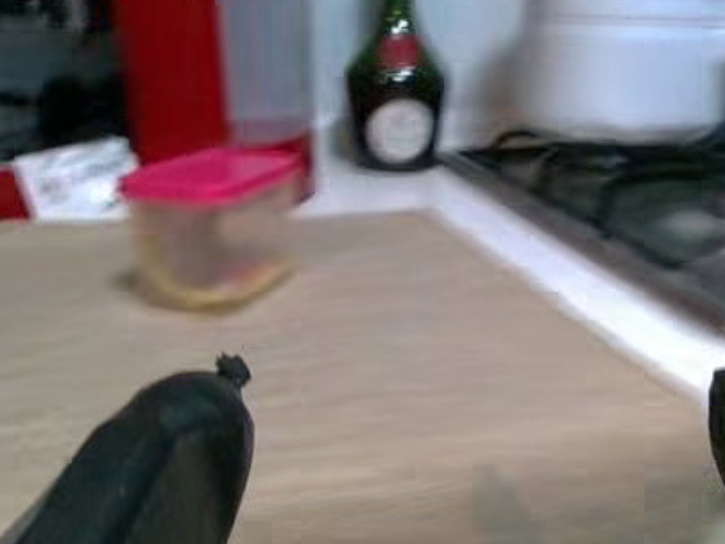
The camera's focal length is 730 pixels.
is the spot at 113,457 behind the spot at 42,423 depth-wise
no
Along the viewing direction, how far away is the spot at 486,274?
roughly 43.5 centimeters
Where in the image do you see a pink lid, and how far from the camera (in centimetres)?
212,176, 38.8 centimeters
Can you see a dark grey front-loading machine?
no
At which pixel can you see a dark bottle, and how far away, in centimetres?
392,59, 67.0 centimeters
